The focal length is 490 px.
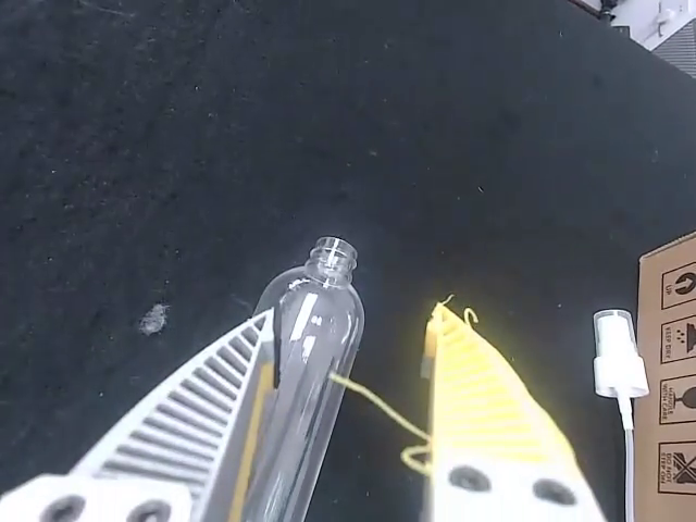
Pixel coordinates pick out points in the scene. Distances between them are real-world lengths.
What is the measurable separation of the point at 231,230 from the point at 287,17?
14.4 cm

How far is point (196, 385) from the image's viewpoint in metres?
0.100

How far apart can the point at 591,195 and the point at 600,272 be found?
0.173 ft

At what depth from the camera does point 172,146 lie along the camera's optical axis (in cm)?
22.7

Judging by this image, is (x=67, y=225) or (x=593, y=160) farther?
(x=593, y=160)

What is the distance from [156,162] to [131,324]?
7.4 centimetres

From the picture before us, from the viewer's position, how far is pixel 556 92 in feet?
1.102

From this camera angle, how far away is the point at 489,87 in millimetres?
319

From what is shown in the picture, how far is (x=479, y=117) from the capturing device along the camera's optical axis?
303mm

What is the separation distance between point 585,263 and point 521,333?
2.68 inches

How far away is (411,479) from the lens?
20.4 centimetres

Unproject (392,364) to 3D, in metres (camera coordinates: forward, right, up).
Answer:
(0.220, 0.026, -0.049)

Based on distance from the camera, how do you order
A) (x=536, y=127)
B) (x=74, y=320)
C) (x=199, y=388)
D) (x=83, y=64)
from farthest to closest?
1. (x=536, y=127)
2. (x=83, y=64)
3. (x=74, y=320)
4. (x=199, y=388)

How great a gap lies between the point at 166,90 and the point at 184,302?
10.7cm

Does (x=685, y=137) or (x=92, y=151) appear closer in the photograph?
(x=92, y=151)

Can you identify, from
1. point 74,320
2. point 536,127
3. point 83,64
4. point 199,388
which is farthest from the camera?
point 536,127

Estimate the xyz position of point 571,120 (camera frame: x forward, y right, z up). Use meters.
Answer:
(0.329, 0.157, 0.088)

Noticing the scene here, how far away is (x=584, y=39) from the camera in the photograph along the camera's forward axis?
1.207 feet

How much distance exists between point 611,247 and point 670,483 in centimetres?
13.2

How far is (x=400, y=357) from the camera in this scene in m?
0.222

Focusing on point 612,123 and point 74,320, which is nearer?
point 74,320

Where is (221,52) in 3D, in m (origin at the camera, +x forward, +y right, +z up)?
(0.259, -0.059, 0.105)

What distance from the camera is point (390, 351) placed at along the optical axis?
0.222 metres
